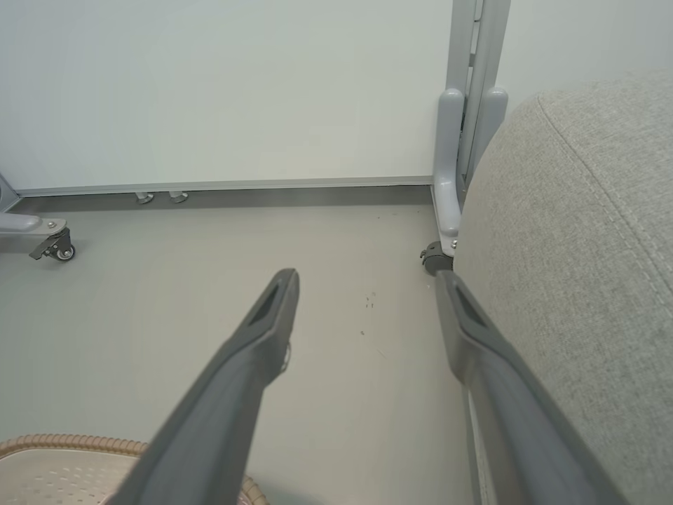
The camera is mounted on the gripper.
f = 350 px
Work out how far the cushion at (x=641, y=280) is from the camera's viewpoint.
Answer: 0.142 metres.
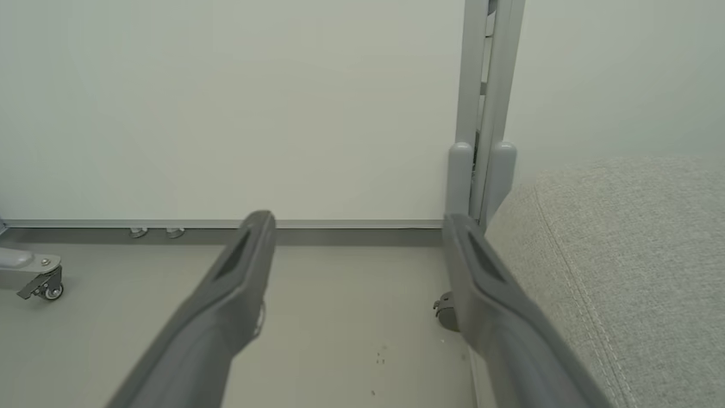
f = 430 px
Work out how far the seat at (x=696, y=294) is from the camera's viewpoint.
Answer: 0.268 metres.
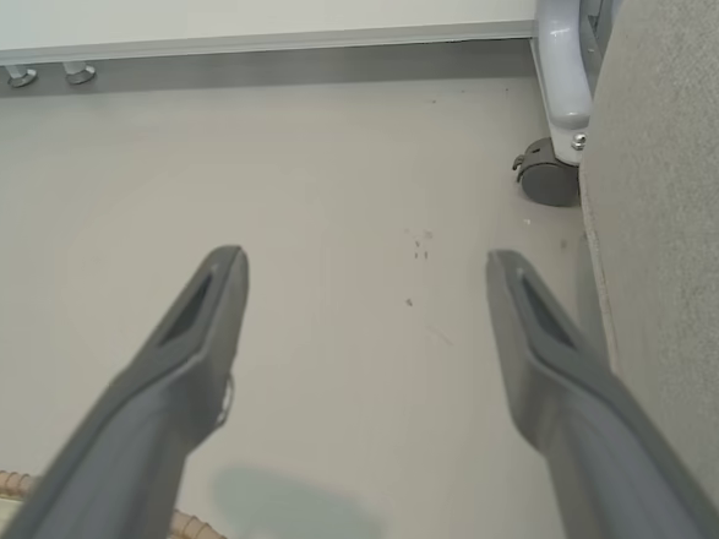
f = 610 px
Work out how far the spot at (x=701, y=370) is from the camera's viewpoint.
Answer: 0.213 metres.
